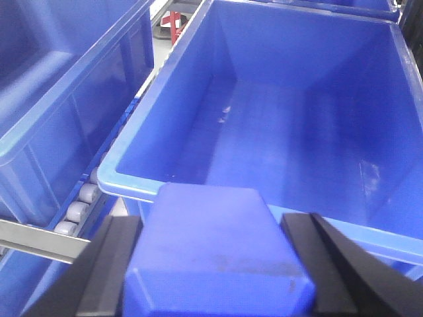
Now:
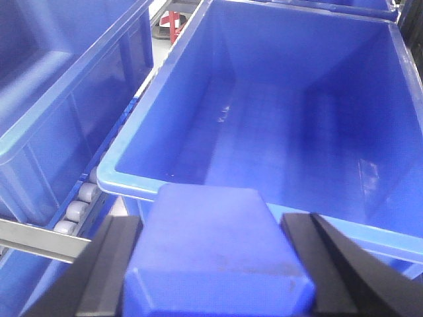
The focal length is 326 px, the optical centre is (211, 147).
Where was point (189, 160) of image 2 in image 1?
[189, 161]
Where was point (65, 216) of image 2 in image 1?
[66, 216]
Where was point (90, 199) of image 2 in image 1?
[90, 200]
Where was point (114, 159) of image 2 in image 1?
[114, 160]
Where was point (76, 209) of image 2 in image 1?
[76, 210]
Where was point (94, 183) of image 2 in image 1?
[95, 184]
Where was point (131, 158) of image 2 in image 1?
[132, 158]
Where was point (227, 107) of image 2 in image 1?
[228, 108]
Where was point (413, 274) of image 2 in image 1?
[415, 276]
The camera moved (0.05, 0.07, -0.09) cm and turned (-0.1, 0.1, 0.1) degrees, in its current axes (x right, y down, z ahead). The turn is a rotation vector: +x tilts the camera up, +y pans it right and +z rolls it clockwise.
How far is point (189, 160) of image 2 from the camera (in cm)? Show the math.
Same point in image 1: (189, 161)
Lens distortion: small
Without the rotation = (189, 161) rotated by (0.1, -0.1, -0.1) degrees = (188, 160)
Disparity in x = 188 - 189 = -1 px, too small to triangulate
Depth: about 55.4 cm
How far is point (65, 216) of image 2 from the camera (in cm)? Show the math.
Same point in image 1: (66, 216)
Lens distortion: small
Without the rotation = (66, 216) rotated by (0.1, -0.1, -0.1) degrees = (65, 216)
Disparity in x = 65 - 65 = 0 px, too small to triangulate
Depth: about 50.0 cm
